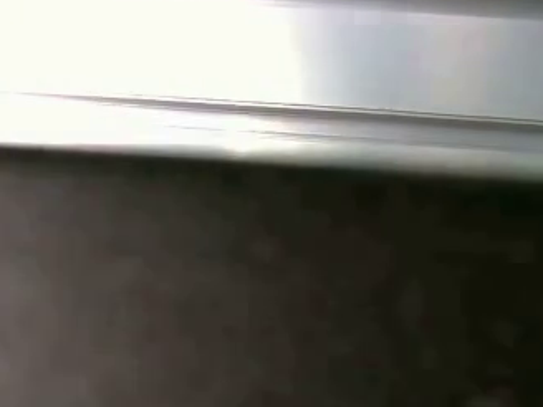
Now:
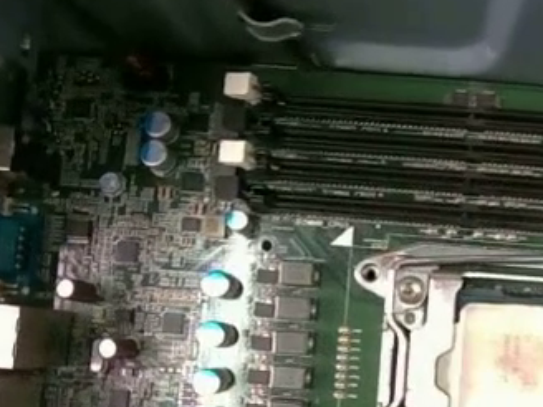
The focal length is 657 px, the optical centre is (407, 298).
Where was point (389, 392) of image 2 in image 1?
out of view
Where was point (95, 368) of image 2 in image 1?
out of view
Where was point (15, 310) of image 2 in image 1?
out of view
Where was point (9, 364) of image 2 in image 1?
out of view
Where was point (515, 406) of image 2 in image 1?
out of view
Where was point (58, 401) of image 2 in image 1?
out of view
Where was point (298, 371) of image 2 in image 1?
out of view
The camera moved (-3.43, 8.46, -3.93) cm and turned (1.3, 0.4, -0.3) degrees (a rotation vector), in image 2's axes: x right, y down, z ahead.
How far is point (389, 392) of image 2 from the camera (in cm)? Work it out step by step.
Same point in image 1: out of view, so can't triangulate
Estimated depth ≈ 19.3 cm
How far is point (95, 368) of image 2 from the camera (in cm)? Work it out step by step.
Same point in image 1: out of view, so can't triangulate
Estimated depth ≈ 19.5 cm
